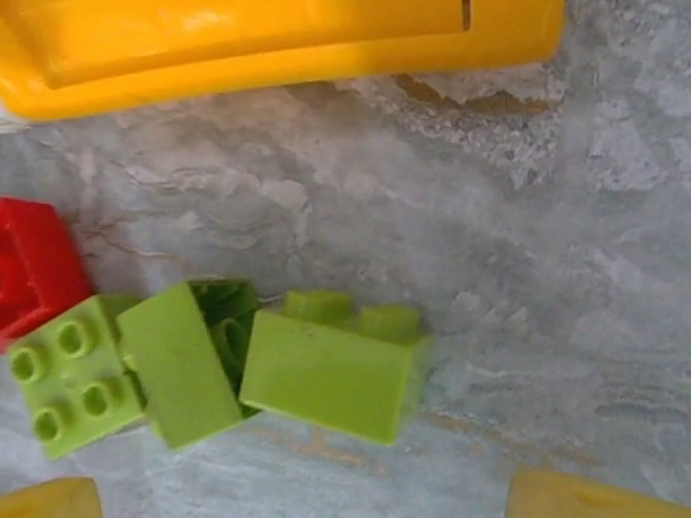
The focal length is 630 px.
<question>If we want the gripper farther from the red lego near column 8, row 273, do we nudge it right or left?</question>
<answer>right</answer>
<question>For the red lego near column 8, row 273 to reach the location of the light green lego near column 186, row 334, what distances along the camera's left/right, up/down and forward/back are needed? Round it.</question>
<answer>5 cm to the right; 1 cm down; 3 cm back</answer>
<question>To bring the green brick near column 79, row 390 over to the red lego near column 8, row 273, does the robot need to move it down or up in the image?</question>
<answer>up</answer>
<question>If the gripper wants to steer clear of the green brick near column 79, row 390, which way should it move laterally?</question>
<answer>right</answer>
